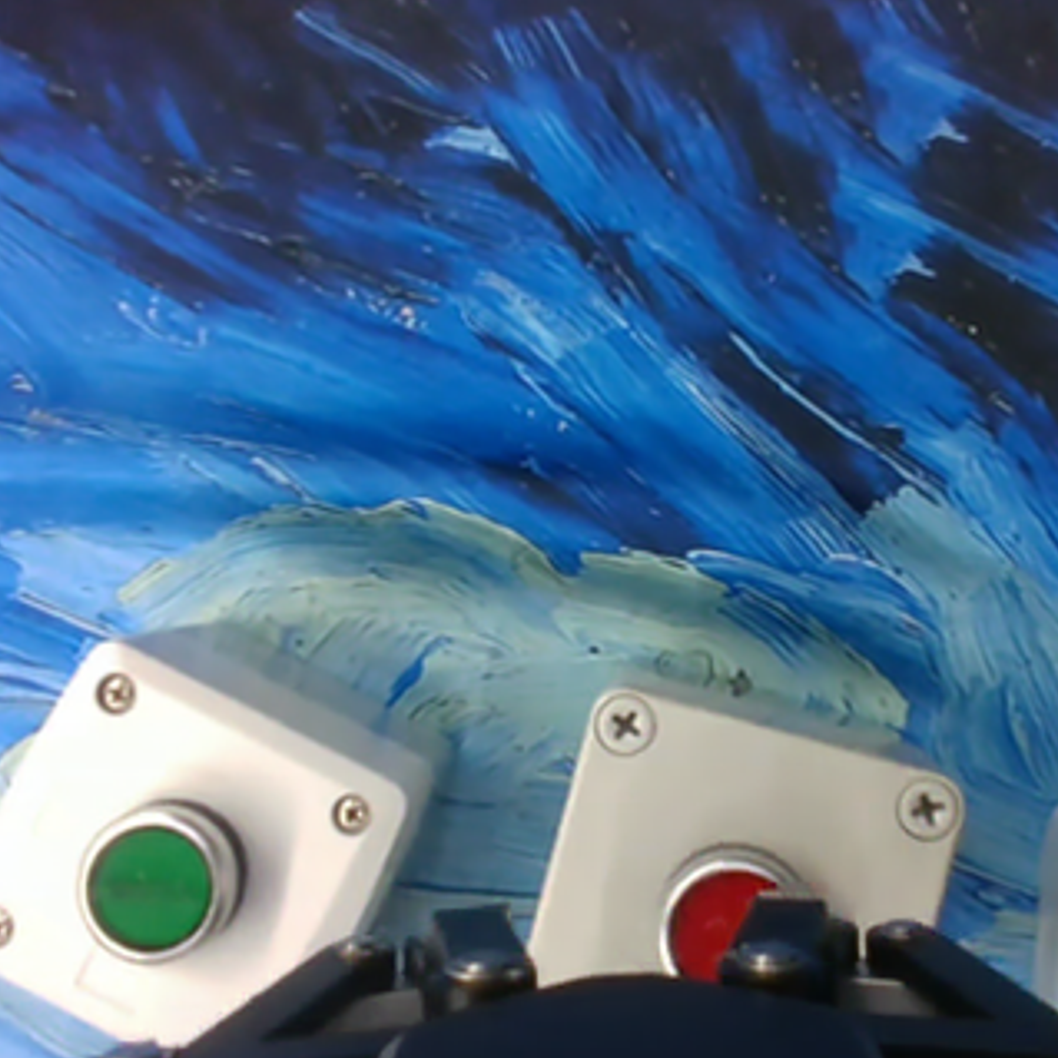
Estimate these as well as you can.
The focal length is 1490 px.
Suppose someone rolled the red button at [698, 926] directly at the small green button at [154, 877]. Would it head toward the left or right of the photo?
left
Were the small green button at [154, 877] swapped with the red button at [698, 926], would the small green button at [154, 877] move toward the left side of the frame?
no
